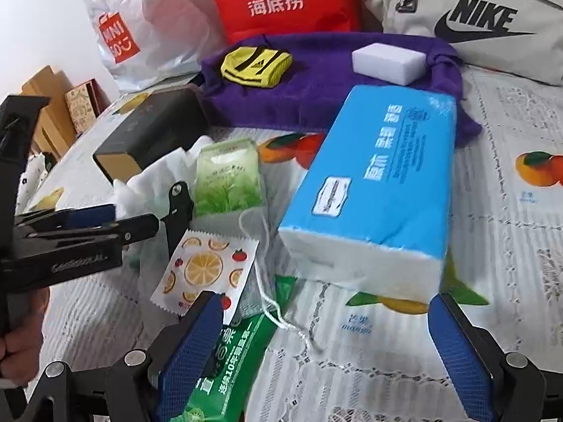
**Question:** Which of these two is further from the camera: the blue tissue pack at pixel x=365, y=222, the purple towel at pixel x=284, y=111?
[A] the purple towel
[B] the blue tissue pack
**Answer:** A

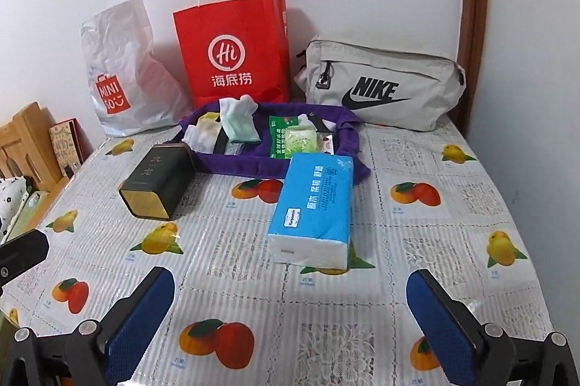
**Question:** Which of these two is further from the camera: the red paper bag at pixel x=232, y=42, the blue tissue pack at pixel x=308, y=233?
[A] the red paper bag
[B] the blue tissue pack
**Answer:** A

